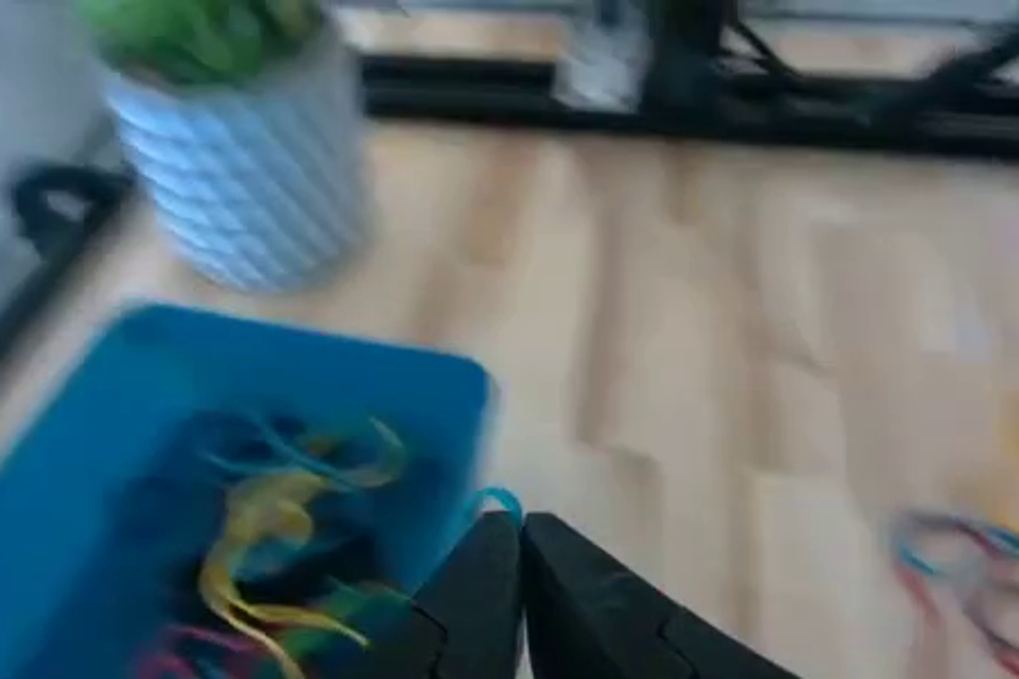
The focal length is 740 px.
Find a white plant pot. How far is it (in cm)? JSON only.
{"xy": [243, 151], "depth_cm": 36.9}
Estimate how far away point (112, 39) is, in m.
0.35
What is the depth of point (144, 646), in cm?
30.4
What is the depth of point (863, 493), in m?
0.34
